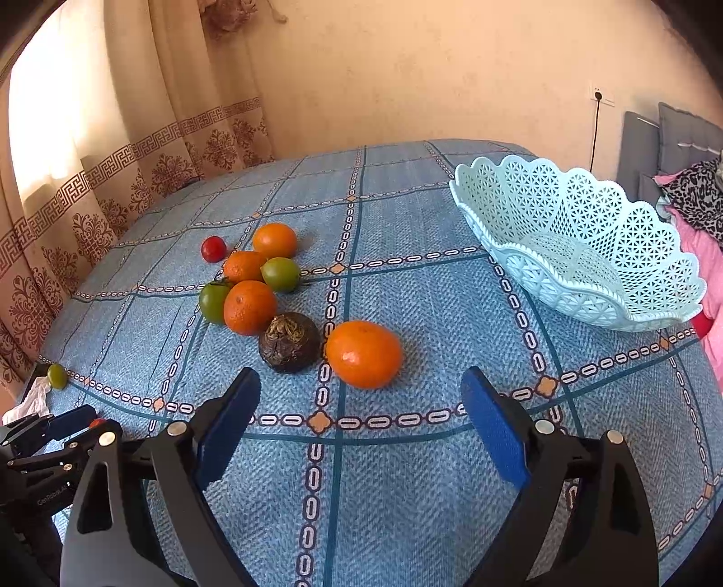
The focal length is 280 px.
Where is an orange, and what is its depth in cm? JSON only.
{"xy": [365, 353], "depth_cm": 13.5}
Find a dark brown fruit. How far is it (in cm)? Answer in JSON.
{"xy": [289, 343], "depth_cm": 15.7}
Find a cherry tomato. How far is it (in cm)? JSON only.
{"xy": [214, 247], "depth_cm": 26.5}
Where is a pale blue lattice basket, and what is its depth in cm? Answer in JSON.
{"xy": [596, 255], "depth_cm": 17.7}
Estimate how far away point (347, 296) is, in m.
0.205
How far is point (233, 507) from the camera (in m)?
0.102
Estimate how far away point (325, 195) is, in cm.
33.6
